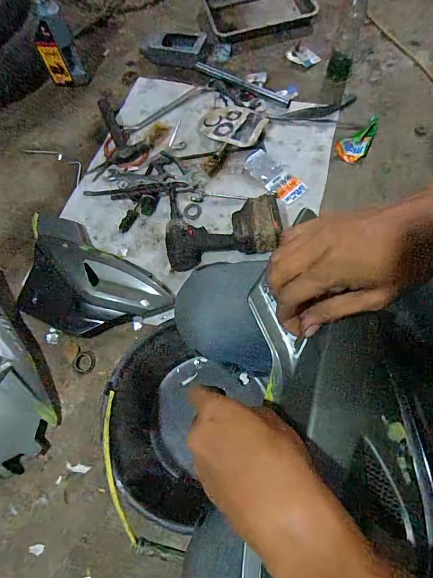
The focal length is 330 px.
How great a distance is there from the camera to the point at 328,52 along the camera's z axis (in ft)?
3.393

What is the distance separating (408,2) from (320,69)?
16.85 inches

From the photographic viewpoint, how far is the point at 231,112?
95.5 cm

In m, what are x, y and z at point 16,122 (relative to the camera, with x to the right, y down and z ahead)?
(-0.587, -0.488, 0.979)

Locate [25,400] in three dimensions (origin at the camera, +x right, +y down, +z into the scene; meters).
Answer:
(-0.367, 0.215, 0.643)

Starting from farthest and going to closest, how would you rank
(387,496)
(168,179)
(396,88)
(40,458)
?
(396,88) → (168,179) → (40,458) → (387,496)

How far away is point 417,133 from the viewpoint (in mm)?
902

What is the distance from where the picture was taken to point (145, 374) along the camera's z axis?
20.59 inches

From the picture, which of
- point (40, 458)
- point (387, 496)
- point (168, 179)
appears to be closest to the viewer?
point (387, 496)

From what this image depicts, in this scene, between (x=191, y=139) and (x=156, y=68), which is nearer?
(x=191, y=139)

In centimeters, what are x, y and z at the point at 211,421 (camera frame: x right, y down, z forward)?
(-0.4, 9.7, 24.5)

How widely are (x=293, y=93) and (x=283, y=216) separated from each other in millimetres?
455

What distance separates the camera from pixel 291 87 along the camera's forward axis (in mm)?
1016

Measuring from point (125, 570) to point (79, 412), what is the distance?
0.923 feet

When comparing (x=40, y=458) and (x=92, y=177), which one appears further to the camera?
(x=92, y=177)

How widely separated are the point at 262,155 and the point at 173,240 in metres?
0.355

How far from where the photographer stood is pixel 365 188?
2.819 ft

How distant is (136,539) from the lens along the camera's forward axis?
0.391 meters

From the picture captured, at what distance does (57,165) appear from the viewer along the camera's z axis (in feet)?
3.113

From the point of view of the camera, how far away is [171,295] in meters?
0.750

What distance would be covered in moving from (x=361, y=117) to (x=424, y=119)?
0.546 feet

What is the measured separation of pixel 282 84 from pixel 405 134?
1.285ft

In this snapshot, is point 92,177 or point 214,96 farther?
point 214,96
